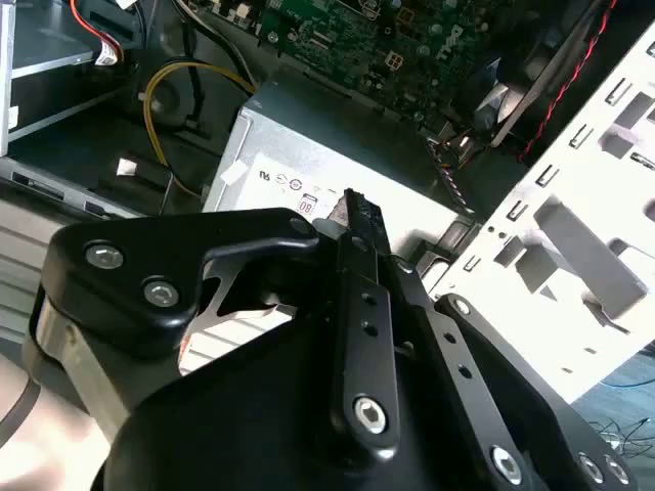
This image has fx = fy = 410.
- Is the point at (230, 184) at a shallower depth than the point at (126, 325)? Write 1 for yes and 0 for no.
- 0
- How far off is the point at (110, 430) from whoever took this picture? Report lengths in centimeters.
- 7.1 cm.
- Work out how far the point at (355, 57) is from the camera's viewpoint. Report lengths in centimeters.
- 31.5 cm.
